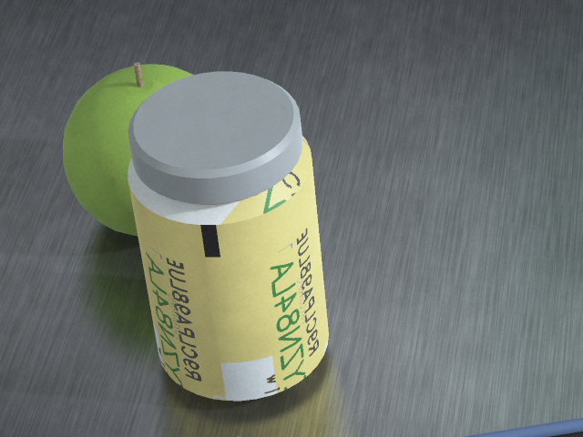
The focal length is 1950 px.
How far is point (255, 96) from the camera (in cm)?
66.8
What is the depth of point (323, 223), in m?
0.78
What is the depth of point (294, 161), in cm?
65.7
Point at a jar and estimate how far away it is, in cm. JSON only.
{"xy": [229, 235], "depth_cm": 65.3}
